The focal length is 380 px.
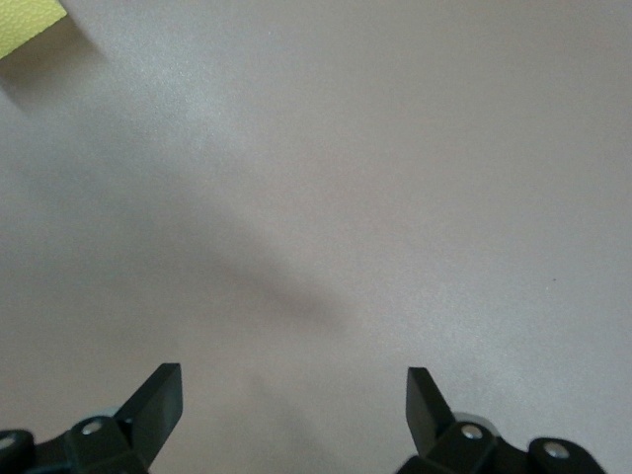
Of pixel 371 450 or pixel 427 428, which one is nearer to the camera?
pixel 427 428

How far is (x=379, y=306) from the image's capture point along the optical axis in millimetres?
235

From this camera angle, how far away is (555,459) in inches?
3.67

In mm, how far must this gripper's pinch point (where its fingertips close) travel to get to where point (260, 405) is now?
81

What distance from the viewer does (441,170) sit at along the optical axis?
237 mm

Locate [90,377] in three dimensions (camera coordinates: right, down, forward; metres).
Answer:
(-0.138, 0.082, 0.228)

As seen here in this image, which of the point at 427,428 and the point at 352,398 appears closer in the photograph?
the point at 427,428

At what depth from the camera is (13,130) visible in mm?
229

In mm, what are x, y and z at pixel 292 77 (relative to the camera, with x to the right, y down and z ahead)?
(-16, -101, 235)

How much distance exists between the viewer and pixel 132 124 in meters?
0.232

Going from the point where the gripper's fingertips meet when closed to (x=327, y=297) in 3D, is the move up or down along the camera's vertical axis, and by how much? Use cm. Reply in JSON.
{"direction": "up", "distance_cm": 2.8}

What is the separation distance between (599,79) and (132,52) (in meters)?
0.293

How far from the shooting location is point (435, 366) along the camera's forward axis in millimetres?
235

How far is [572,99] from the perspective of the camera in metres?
0.241

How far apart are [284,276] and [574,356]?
188mm

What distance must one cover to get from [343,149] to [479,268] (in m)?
0.112

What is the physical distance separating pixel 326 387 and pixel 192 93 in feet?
0.648

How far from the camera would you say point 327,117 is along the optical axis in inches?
9.28

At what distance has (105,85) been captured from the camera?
231 millimetres

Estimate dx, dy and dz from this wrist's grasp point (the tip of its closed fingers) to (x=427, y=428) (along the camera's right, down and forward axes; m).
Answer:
(0.045, -0.002, -0.041)

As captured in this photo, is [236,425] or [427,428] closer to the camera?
[427,428]

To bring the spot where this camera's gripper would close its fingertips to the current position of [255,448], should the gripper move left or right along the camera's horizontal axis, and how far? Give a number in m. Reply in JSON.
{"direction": "left", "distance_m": 0.028}

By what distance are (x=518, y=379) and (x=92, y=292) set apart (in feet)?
0.876

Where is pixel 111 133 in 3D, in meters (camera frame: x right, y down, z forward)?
(-0.127, -0.065, 0.231)

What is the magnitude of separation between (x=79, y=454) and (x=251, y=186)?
166 millimetres
